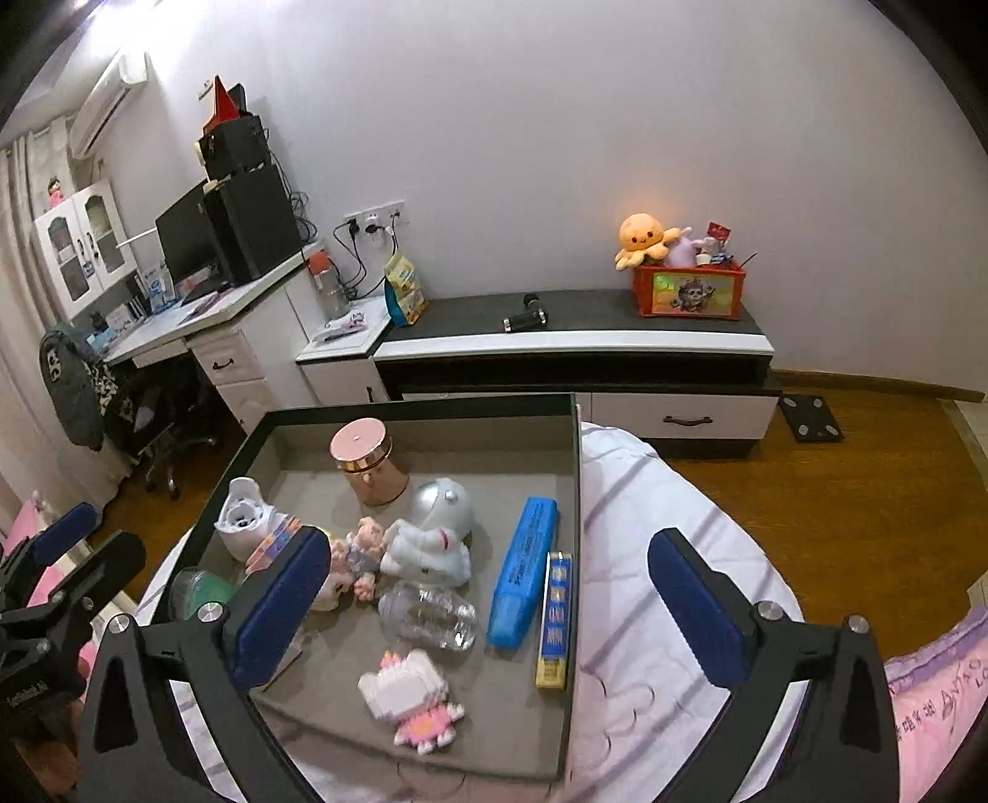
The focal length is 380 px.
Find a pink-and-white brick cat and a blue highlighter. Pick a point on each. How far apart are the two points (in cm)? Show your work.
Pink-and-white brick cat: pixel (411, 698), depth ≈ 14.9 cm
Blue highlighter: pixel (523, 572), depth ≈ 20.6 cm
Difference in the image plane ≈ 7.7 cm
Depth difference = 20.6 - 14.9 = 5.7 cm
Total distance = sqrt(difference in the image plane^2 + depth difference^2) = sqrt(7.7^2 + 5.7^2) = 9.6 cm
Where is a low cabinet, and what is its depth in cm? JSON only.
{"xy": [575, 353], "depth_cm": 93.8}
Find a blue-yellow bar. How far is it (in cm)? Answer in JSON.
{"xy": [554, 618], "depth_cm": 17.8}
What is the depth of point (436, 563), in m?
0.196
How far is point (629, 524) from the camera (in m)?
0.230
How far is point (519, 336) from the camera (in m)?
1.015
